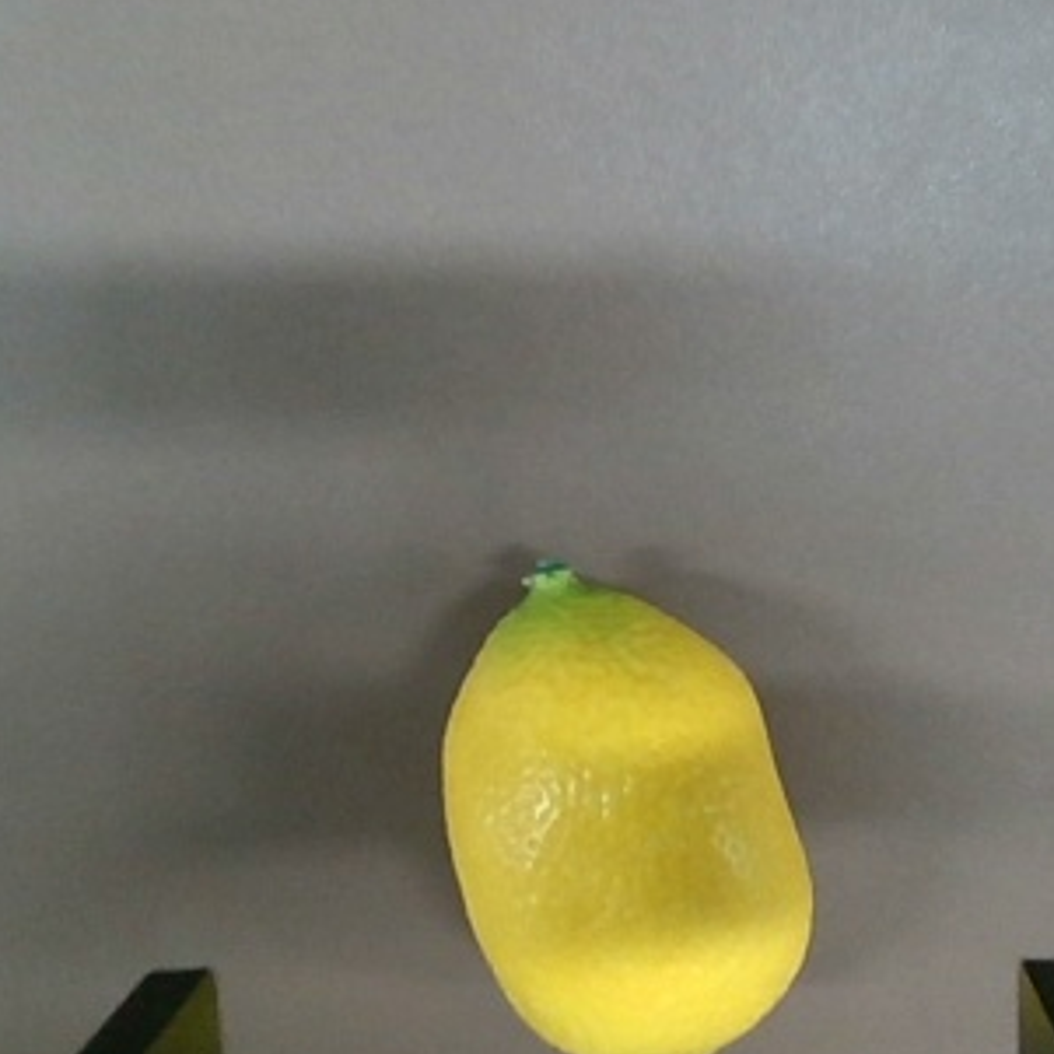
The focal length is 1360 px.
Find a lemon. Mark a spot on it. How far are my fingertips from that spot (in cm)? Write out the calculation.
Where the fingertips would meet: at (622, 982), depth ≈ 16.4 cm
Lemon: at (621, 831), depth ≈ 22.1 cm
Forward = object depth − fingertip depth = 22.1 − 16.4 = 5.7 cm
Right of the fingertips ≈ -0.4 cm
Down from the fingertips ≈ -0.4 cm
Distance = √(forward² + right² + down²) = √(5.7² + (-0.4)² + (-0.4)²) = 5.7 cm
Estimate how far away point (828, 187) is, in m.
0.25
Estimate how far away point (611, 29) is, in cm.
24.4
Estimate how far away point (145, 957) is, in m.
0.28
